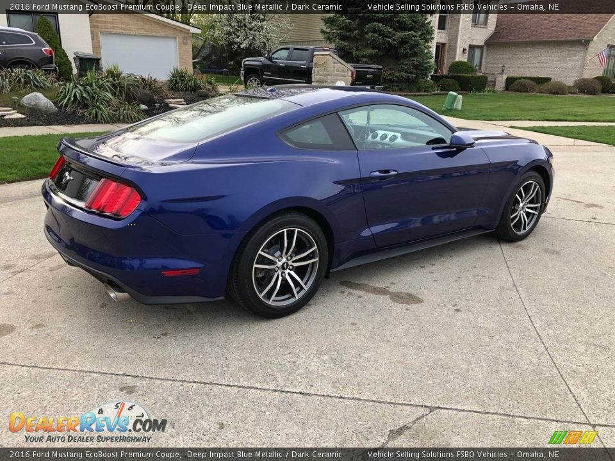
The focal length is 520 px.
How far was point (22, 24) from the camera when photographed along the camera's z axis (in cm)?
2016

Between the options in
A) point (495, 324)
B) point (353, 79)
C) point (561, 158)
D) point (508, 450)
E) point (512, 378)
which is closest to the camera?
point (508, 450)

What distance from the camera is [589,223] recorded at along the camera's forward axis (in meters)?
5.86

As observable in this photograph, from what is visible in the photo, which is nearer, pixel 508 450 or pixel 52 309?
pixel 508 450

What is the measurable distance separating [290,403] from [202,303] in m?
1.32

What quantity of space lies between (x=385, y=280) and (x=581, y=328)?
4.70 feet

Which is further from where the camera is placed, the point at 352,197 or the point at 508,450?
the point at 352,197

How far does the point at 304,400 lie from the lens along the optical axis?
8.94 feet

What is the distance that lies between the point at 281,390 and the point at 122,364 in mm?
933

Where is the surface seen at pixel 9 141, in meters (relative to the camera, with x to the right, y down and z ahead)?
(-4.96, -1.48, 8.70)

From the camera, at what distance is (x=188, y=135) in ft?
11.6

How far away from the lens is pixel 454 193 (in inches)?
172

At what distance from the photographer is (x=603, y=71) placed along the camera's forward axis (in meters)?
34.2

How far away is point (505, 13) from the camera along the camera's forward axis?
120 feet

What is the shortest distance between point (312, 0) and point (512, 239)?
29.5 meters

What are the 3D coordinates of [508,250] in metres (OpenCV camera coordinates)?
(1.92, 0.19, 5.01)

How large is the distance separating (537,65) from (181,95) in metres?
26.8

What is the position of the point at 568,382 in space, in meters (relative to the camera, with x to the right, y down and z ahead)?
(1.47, 0.85, 2.94)

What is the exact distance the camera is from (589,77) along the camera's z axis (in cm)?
3241

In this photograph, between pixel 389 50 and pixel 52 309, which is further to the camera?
pixel 389 50

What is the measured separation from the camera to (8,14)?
19.8 meters

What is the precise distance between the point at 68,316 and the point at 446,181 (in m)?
3.01

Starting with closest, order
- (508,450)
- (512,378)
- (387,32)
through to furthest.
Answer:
(508,450), (512,378), (387,32)
